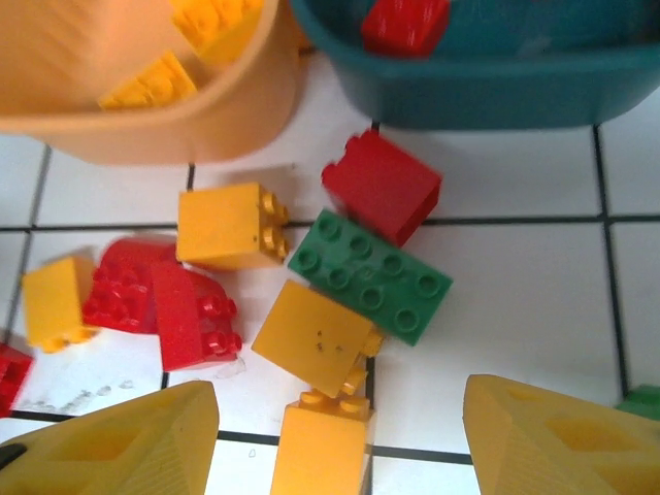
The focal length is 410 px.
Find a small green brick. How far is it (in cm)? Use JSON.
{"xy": [363, 272], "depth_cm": 16.8}
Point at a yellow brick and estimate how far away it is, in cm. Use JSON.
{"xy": [230, 226], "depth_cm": 17.4}
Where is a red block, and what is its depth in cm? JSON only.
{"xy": [384, 188], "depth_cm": 16.4}
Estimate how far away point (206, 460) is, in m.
0.087
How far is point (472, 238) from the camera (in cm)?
18.2
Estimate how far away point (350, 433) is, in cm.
14.5
